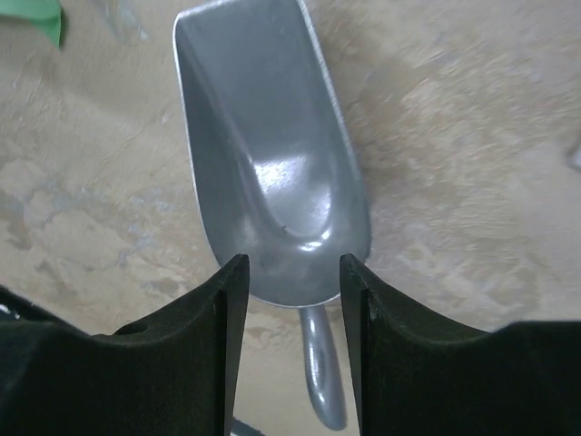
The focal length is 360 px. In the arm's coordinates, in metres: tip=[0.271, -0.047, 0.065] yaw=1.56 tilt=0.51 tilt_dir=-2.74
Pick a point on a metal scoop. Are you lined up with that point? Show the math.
Metal scoop: pixel (279, 185)
Where the gripper would land: (315, 214)
Error right in the picture ~ -0.020 m
Error up in the picture ~ 0.015 m
Picture right, in the arm's axes = (cos(yaw), sin(yaw)) = (cos(1.56), sin(1.56)) = (0.011, 1.000)
Picture up, in the arm's axes = (-sin(yaw), cos(yaw)) = (-1.000, 0.011)
Move = error right * picture right + error up * picture up = -0.020 * (0.011, 1.000) + 0.015 * (-1.000, 0.011) = (-0.015, -0.020) m
New position = tip + move = (0.271, -0.047) + (-0.015, -0.020) = (0.256, -0.067) m
Length of the move = sqrt((-0.015)**2 + (-0.020)**2) = 0.025 m
Lined up (within 0.02 m)? 0.025 >= 0.02, so no
